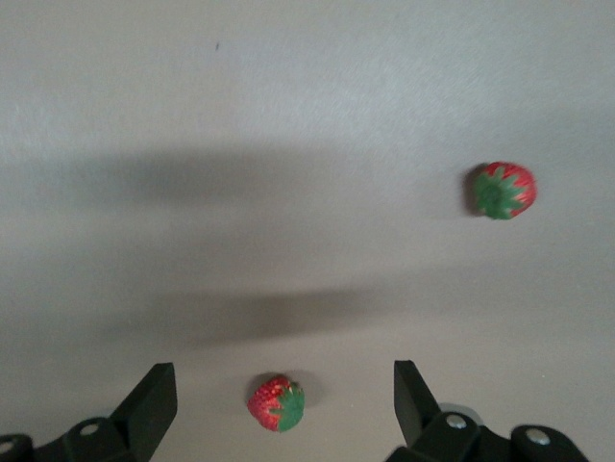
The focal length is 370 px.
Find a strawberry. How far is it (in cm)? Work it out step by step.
Pixel: (276, 404)
Endpoints: (260, 423), (298, 385)
Size in the image = sqrt((298 - 260)^2 + (423 - 385)^2) = 54 px
Real size: about 3.3 cm
Distance = focal length * real size / size in the image = 370 * 3.3 / 54 = 22.6 cm
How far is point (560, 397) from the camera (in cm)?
26.3
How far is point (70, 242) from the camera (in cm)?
22.1
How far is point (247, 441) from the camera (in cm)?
26.1
